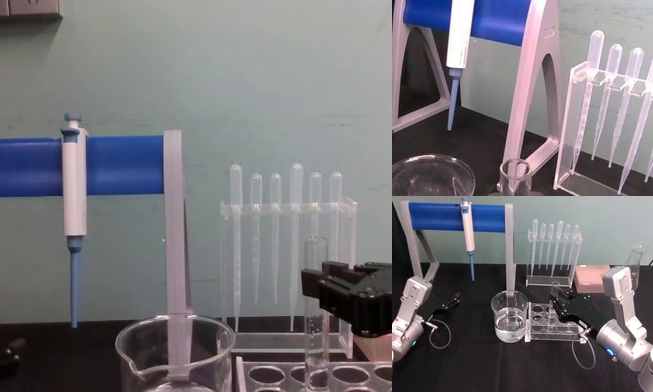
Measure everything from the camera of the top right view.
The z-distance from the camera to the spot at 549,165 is 0.479 m.
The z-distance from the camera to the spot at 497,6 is 0.386 m.
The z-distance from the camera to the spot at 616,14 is 0.706 m.
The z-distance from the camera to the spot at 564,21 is 0.774 m.
